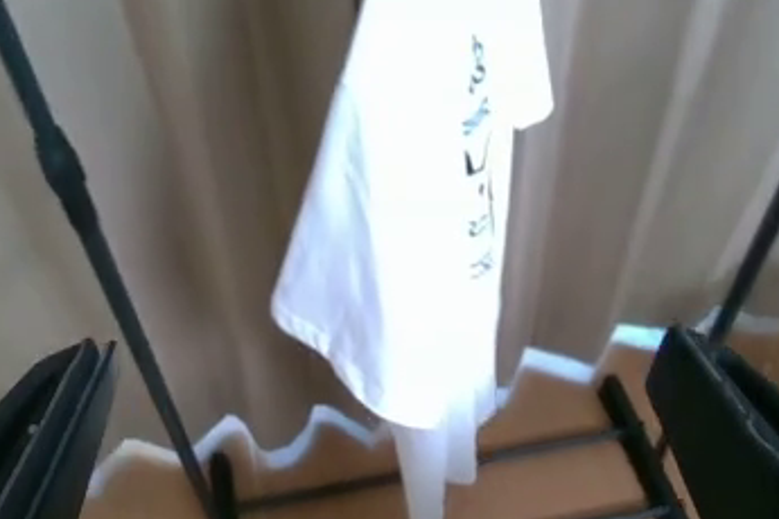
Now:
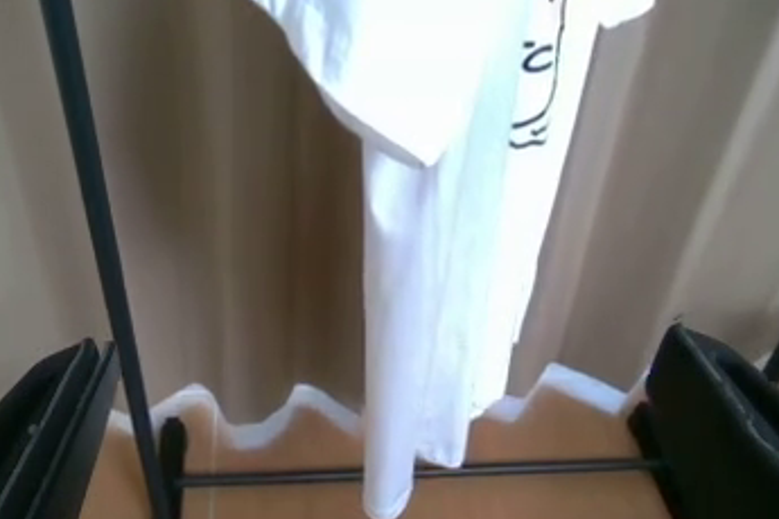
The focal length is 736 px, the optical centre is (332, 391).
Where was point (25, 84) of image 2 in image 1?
[58, 245]
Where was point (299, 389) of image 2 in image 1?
[316, 410]
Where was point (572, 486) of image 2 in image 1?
[555, 460]
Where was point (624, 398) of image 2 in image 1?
[592, 371]
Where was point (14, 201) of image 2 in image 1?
[61, 325]
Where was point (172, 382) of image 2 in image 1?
[208, 419]
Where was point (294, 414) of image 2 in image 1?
[315, 431]
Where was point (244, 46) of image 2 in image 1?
[232, 187]
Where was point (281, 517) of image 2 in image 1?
out of view
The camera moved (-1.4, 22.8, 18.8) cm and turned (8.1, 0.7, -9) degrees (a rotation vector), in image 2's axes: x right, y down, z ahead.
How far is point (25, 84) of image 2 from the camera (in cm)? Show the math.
Match in image 1: (58, 245)
Lens distortion: small
Without the rotation = (58, 245) rotated by (-8.1, -0.7, 9) degrees = (72, 309)
Parallax in y = 309 - 84 = 225 px
Pixels from centre = 309 - 391 = -82 px
Depth = (focal length * move down - pixels from centre * move ahead) / parallax = (736 * 22.8 - (-82) * 18.8) / 225 = (16780.8 - (-1541.6)) / 225 = 18322.4 / 225 = 81.4 cm
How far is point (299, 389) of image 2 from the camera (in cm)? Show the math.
Match in image 1: (316, 410)
Lens distortion: small
Without the rotation = (316, 410) rotated by (-8.1, -0.7, 9) degrees = (296, 511)
Parallax in y = 511 - 389 = 122 px
Pixels from centre = 511 - 391 = 120 px
Depth = (focal length * move down - pixels from centre * move ahead) / parallax = (736 * 22.8 - 120 * 18.8) / 122 = (16780.8 - 2256) / 122 = 14524.8 / 122 = 119.1 cm
